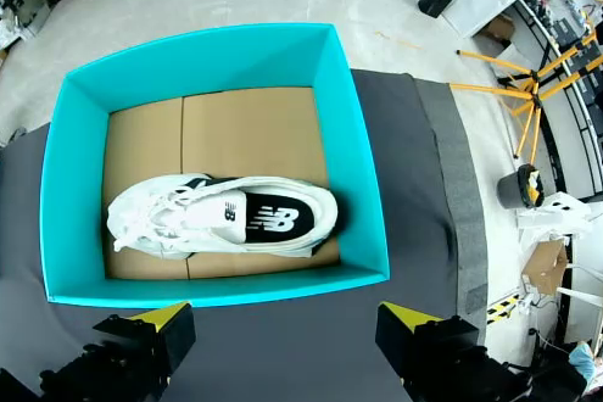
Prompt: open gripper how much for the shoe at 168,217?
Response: I'd put it at 0.073 m.

